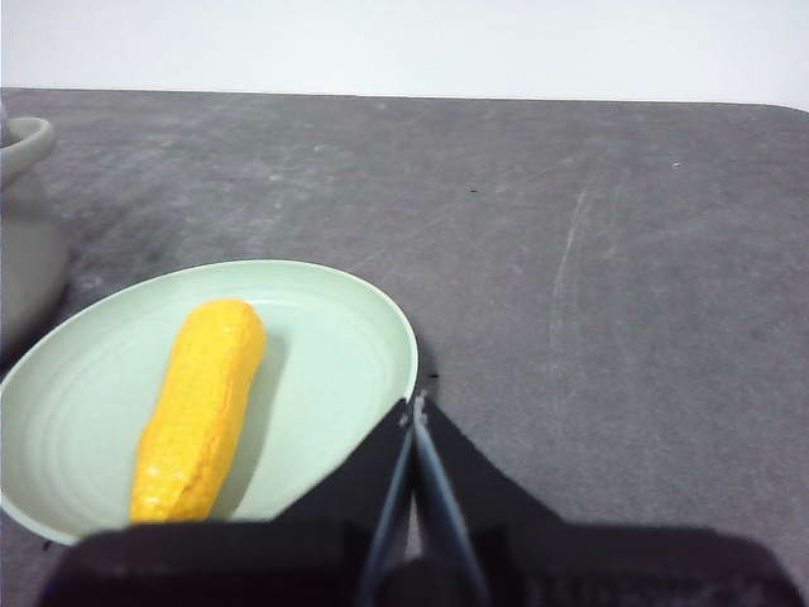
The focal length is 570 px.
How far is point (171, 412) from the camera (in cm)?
24.1
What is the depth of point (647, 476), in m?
0.25
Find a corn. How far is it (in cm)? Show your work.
Position in the image: (186, 448)
Endpoints: (158, 402), (240, 427)
Size in pixels = √((240 - 158)² + (427 - 402)²) = 86 px
Real size ≈ 3.6 cm
Distance from the camera = focal length × real size / size in pixels = 570 × 3.6 / 86 = 23.9 cm
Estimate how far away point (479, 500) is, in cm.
8.5
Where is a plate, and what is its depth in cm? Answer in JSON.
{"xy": [341, 357], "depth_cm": 31.5}
